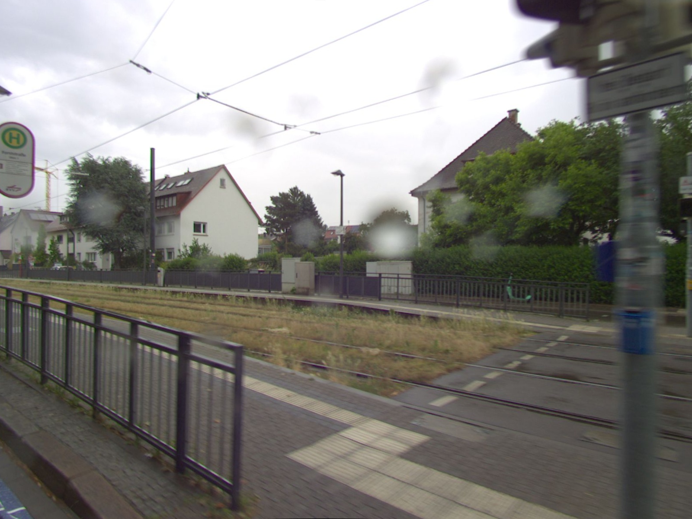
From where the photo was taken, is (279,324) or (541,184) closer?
(279,324)

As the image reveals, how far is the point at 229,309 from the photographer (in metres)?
14.7

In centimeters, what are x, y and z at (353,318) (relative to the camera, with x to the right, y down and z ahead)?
(21, 164, 1236)

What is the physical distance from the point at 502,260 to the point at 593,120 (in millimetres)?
17115

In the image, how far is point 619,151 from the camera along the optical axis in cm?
1614

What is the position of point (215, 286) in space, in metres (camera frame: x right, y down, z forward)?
(-6.41, 1.31, 20.87)

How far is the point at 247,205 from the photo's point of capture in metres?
50.4

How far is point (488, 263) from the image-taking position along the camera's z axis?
1876 centimetres

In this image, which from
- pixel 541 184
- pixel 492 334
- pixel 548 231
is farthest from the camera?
pixel 541 184

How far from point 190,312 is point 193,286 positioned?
27.4 ft

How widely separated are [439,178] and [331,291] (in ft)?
68.0

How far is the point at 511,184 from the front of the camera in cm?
1954

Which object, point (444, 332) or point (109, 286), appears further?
point (109, 286)

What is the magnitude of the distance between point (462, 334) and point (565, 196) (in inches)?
414

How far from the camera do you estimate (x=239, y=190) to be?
4924cm

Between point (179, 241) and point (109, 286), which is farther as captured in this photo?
point (179, 241)

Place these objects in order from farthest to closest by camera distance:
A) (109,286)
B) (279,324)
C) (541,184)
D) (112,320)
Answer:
1. (109,286)
2. (541,184)
3. (112,320)
4. (279,324)

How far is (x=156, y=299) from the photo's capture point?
1875 cm

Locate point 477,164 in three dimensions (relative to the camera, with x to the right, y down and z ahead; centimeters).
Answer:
(732, -512, 2451)

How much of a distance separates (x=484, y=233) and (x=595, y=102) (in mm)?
18629

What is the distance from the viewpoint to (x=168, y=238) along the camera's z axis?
146 feet

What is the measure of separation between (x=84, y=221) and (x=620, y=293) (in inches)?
1759

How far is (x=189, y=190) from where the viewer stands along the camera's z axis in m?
47.4
